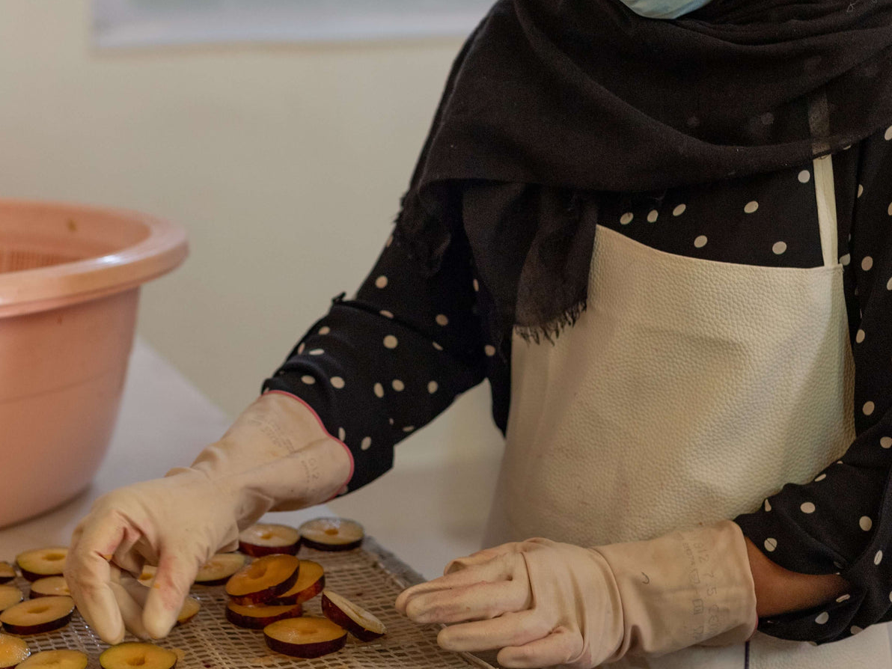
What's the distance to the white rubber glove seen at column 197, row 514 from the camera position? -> 1.47 m.
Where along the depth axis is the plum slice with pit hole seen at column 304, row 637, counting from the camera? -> 1.43 m.
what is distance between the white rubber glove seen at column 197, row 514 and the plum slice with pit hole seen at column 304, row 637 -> 0.12 m.
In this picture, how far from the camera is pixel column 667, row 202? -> 1.59 m.
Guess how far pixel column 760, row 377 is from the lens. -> 1.52 m.
